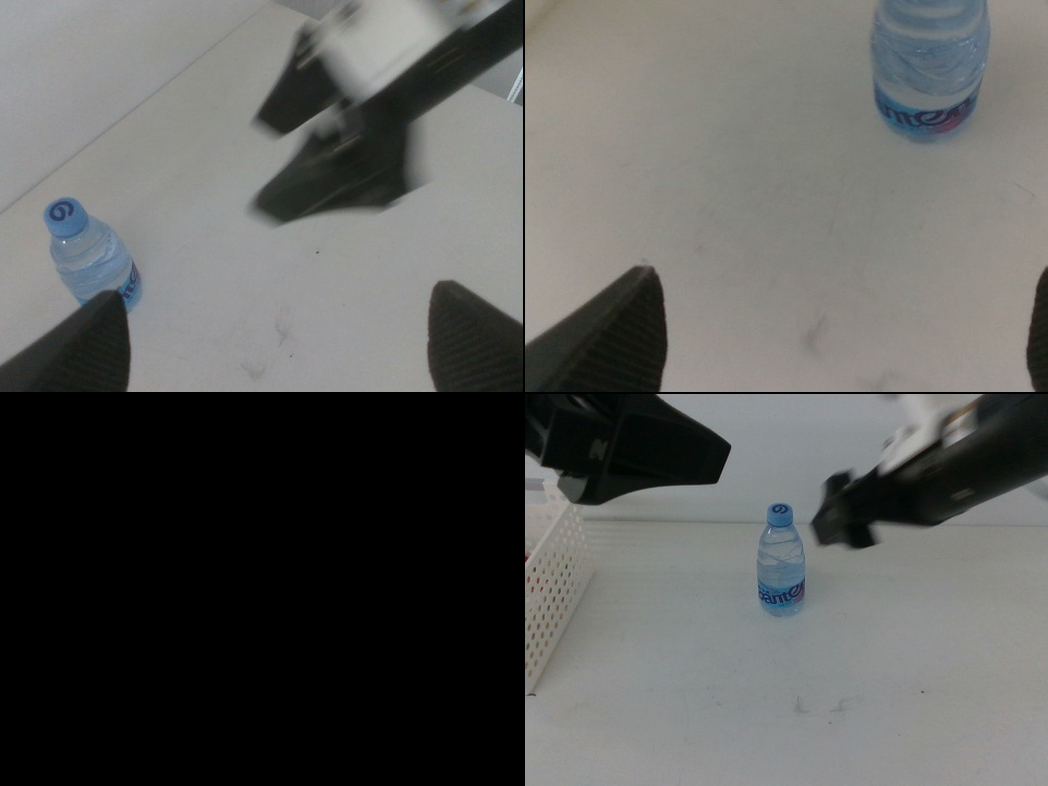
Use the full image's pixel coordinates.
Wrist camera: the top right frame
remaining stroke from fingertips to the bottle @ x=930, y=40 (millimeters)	189
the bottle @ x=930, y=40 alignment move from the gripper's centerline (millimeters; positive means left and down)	[-48, -24]
